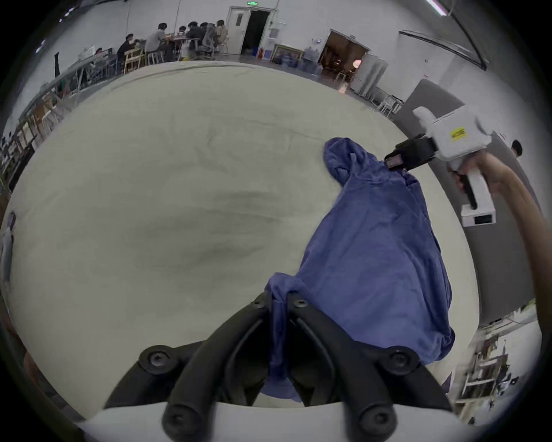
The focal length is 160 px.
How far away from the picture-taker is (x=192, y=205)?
178 mm

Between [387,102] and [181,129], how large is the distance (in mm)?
7074

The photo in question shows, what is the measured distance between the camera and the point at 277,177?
228 mm

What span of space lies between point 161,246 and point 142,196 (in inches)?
2.99

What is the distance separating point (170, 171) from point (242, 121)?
17.8cm

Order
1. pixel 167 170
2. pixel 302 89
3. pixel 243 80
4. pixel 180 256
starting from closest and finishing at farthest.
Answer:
pixel 180 256, pixel 167 170, pixel 243 80, pixel 302 89

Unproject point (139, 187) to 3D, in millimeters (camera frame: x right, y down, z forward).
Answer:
(-185, -46, 168)

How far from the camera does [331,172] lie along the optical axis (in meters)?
0.280

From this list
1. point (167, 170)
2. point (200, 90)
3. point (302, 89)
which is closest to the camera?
point (167, 170)

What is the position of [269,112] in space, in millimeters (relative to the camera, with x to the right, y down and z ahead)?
(-16, -257, 329)

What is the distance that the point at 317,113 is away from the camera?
407 mm

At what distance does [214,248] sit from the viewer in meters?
0.170

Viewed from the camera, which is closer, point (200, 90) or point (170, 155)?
point (170, 155)

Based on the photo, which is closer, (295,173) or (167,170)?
(167,170)

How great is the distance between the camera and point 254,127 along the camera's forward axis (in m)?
0.277

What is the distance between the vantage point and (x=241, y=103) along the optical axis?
324 millimetres

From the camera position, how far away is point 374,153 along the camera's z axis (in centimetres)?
38.6

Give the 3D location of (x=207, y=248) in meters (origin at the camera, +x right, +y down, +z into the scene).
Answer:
(-0.075, 0.029, 0.168)

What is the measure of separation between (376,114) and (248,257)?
114.5cm

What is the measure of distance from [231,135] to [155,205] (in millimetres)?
168

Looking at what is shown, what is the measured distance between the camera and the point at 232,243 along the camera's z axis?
17.6 cm

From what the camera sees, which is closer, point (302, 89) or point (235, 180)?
point (235, 180)

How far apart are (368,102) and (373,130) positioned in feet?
20.601
